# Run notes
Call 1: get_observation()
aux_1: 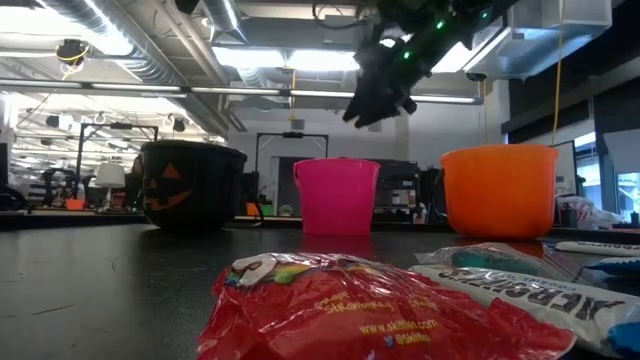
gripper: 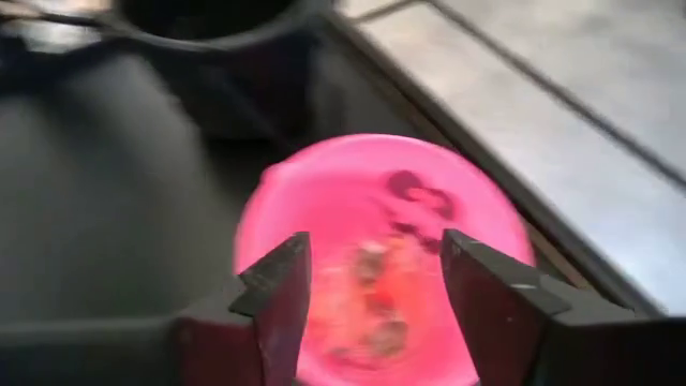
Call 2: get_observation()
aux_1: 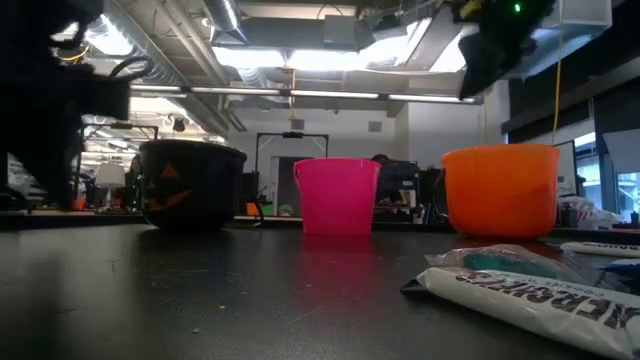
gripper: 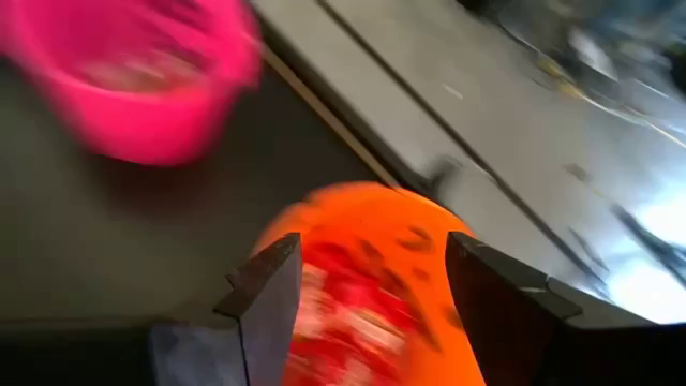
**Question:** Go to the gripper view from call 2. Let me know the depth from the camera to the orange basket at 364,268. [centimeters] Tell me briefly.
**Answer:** Close to 29.6 centimeters.

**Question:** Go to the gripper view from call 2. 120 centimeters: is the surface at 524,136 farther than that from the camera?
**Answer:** Yes

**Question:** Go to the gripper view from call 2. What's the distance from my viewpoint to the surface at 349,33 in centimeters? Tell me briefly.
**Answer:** I'd estimate 183.7 centimeters.

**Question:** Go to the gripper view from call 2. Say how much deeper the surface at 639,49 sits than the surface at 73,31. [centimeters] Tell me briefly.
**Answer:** About 288.8 centimeters further away.

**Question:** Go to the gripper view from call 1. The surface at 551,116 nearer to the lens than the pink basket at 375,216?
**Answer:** No

